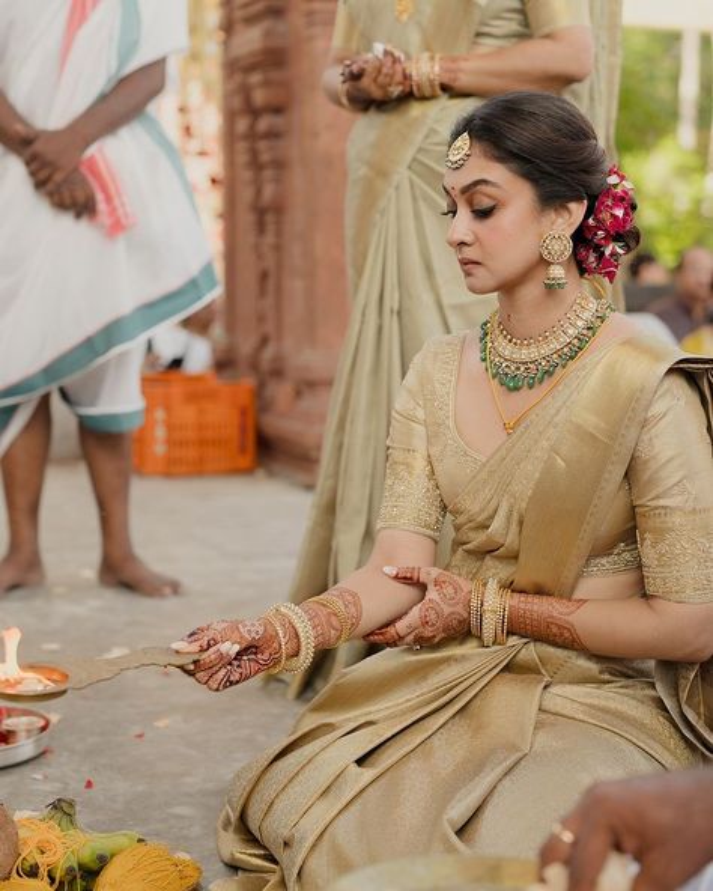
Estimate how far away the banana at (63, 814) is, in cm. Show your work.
Opposite edges: (42, 815), (77, 815)
Physical size ≈ 5.8 cm
Apparent size = 77 − 42 = 35 px
Focal length ≈ 1460 px
Distance from the camera = focal length × physical size ÷ apparent size = 1460 × 5.8 ÷ 35 = 241.9 cm
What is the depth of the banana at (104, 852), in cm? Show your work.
Opposite edges: (80, 870), (132, 832)
Physical size ≈ 10.4 cm
Apparent size = √((132 − 80)² + (870 − 832)²) = 64 px
Distance from the camera = focal length × physical size ÷ apparent size = 1460 × 10.4 ÷ 64 = 237.2 cm
